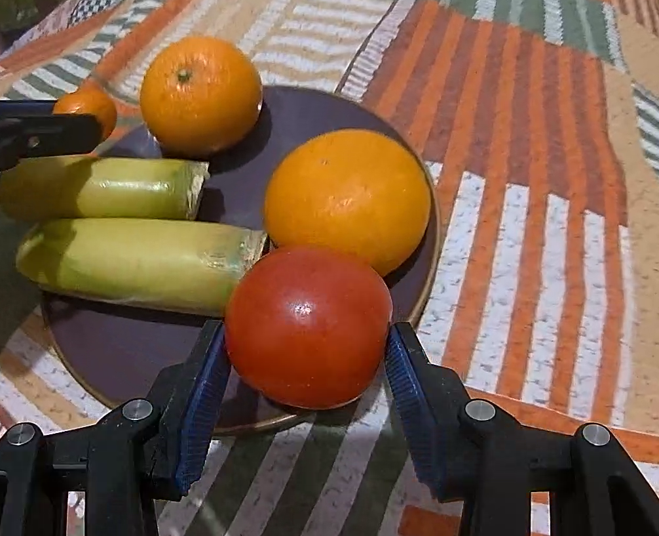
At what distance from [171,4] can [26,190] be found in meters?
0.238

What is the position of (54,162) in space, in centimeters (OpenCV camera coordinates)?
(-13.2, -4.9, 15.7)

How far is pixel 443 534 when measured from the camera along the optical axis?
0.388 feet

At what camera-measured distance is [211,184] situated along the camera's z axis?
0.202 m

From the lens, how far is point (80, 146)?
14.8 centimetres

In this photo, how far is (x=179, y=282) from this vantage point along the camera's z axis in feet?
0.468

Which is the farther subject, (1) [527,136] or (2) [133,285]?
(1) [527,136]

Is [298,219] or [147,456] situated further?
[298,219]

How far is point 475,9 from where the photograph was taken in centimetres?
27.7

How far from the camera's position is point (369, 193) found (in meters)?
0.137

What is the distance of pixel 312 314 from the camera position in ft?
0.333

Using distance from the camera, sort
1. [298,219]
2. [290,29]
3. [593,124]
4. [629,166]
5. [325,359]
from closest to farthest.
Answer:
[325,359], [298,219], [629,166], [593,124], [290,29]

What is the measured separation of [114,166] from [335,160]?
0.343ft

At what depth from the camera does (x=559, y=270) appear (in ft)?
0.546

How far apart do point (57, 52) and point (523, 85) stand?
44.2cm

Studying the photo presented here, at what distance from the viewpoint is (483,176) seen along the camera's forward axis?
0.646 feet

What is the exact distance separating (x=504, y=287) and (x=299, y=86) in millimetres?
157

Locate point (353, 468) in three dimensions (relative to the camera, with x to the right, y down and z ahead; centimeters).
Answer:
(0.9, 7.1, 13.1)

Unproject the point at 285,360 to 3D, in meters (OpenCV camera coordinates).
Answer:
(-0.011, 0.024, 0.101)

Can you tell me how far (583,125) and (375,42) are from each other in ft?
0.524

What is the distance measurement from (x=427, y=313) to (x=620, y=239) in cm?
12.1

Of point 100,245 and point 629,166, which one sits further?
point 629,166

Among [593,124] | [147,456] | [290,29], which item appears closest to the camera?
[147,456]
